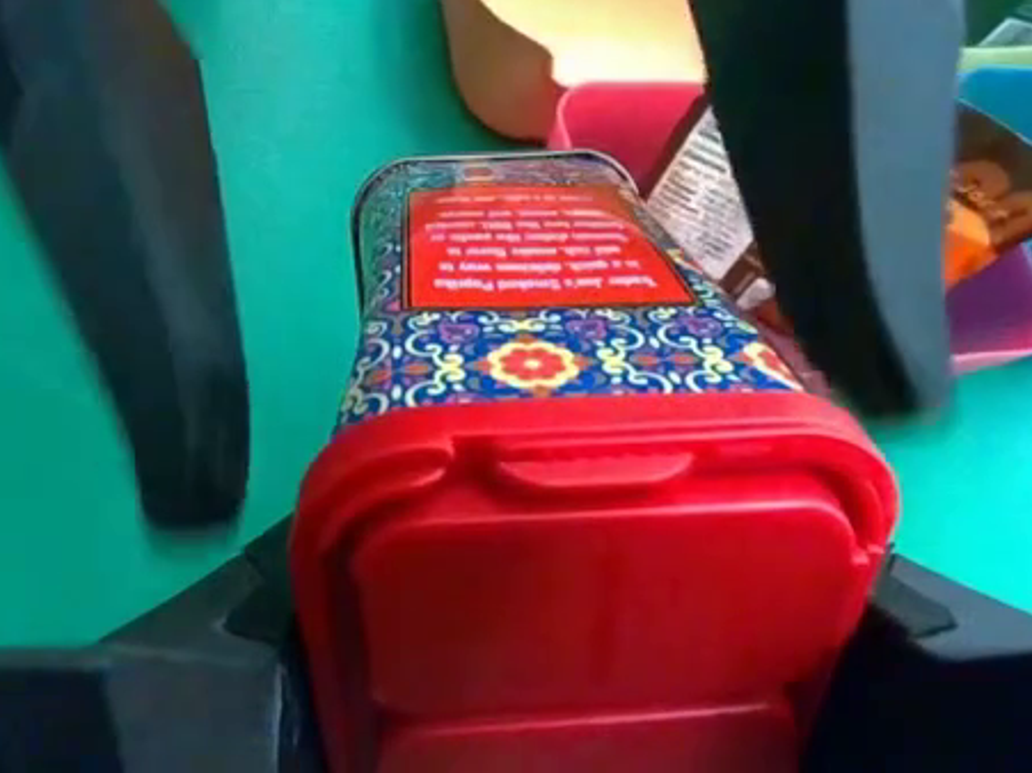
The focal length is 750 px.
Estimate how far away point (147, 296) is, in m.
0.062
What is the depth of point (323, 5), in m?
0.356
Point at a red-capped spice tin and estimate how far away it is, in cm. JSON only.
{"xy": [593, 529], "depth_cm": 5.4}
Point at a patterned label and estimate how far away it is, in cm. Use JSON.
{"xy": [467, 341], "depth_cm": 6.7}
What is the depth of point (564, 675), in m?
0.061
